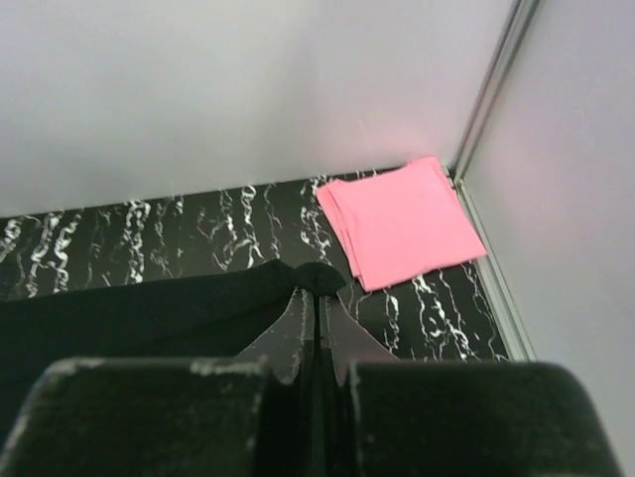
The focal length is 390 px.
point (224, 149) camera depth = 67.4 cm.
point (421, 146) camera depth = 73.9 cm.
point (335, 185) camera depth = 74.1 cm.
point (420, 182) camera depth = 72.8 cm.
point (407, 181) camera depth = 73.1 cm.
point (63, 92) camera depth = 53.8 cm.
